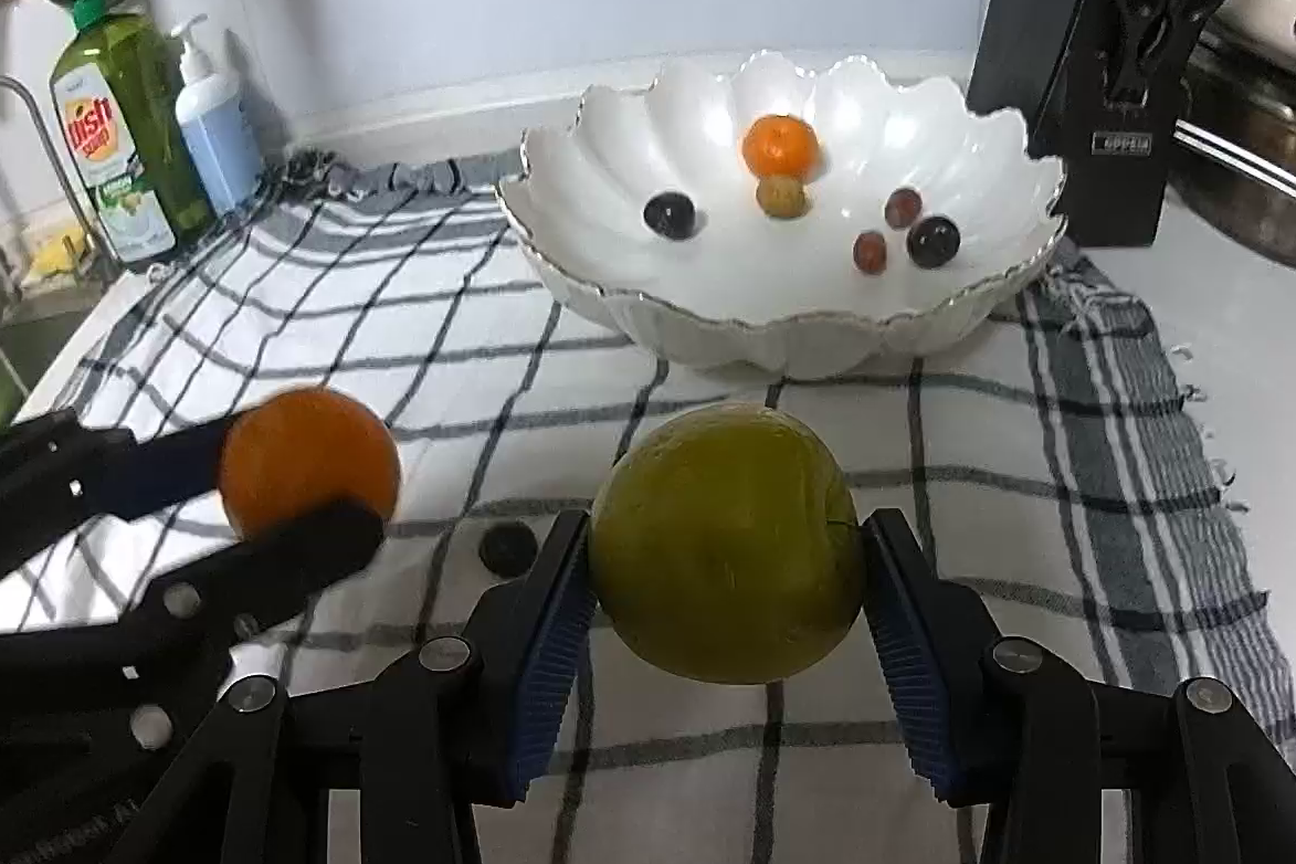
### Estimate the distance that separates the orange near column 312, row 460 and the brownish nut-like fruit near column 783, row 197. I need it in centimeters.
30.2 cm.

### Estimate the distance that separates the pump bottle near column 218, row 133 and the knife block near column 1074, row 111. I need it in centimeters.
60.2 cm.

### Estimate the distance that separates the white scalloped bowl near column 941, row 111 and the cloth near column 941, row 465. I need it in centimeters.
23.8 cm.

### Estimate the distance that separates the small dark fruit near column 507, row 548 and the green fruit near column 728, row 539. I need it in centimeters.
16.3 cm.

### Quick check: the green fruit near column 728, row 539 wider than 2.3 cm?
Yes.

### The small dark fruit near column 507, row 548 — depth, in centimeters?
23.0 cm.

